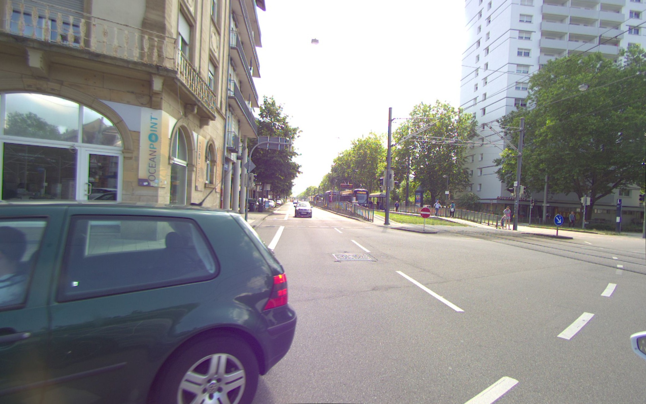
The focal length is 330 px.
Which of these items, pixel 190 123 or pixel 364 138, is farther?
pixel 364 138

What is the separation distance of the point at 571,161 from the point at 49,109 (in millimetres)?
46789

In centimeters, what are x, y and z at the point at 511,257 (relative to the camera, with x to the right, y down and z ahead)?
(551, 149, 980)

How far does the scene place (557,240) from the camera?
15.1 m

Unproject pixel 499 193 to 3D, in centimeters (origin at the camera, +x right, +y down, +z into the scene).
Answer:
(2974, -190, 5674)

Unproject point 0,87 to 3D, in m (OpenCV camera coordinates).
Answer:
(-8.06, -2.78, 8.22)

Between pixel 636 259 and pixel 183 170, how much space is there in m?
15.7

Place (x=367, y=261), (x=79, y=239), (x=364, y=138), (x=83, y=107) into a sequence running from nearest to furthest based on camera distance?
(x=79, y=239) → (x=367, y=261) → (x=83, y=107) → (x=364, y=138)

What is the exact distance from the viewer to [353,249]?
10.7m

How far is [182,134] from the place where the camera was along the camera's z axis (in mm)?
12658

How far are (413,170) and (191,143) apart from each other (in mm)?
59549

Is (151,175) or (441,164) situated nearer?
(151,175)

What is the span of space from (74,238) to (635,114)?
151 ft

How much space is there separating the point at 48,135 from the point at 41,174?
18.1 ft

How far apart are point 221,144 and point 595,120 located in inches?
1561

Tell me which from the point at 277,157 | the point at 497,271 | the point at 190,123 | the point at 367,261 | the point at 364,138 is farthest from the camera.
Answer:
the point at 364,138

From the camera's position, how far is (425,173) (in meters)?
62.3

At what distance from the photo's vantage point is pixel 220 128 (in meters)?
17.9

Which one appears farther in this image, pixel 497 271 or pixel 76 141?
pixel 76 141

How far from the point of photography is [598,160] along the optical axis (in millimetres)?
37962

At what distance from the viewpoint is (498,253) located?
1035 cm

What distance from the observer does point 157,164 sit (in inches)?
391

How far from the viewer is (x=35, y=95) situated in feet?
28.5
